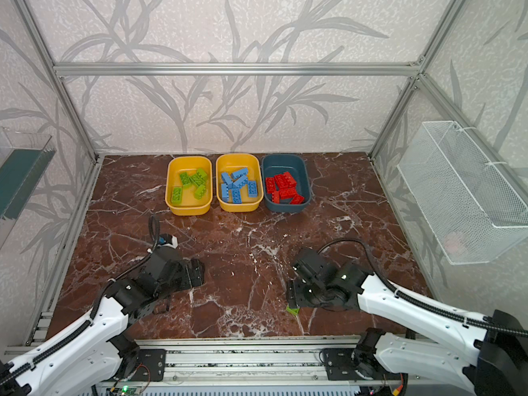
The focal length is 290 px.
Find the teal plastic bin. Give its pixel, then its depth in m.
(300, 173), 1.137 m
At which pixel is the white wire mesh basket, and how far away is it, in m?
(467, 208), 0.658 m
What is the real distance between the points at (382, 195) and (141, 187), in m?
0.911
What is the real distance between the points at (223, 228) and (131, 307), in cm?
49.6
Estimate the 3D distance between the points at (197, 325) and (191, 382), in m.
0.132
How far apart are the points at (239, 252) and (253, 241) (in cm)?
6.3
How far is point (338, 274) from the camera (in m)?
0.599
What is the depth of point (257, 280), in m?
0.898
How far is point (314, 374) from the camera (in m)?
0.738
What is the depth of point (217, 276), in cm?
90.8
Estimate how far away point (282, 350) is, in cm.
78.5
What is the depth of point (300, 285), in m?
0.742
